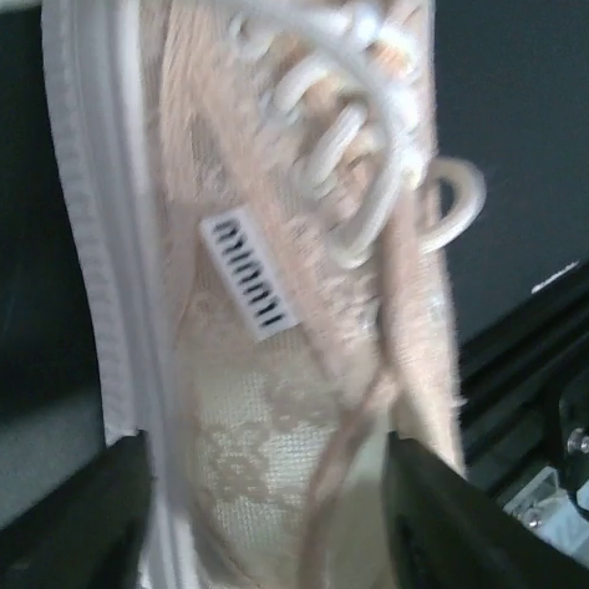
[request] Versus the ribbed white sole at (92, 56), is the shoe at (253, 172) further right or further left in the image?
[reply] right
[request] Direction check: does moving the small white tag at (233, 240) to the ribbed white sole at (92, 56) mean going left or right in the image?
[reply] left
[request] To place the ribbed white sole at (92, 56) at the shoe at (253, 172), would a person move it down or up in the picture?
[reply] down
